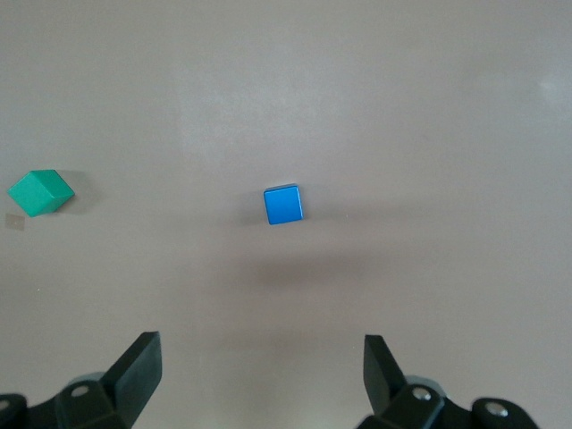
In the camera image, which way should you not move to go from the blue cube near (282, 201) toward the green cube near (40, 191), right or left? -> right
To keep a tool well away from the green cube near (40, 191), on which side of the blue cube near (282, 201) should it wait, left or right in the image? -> right
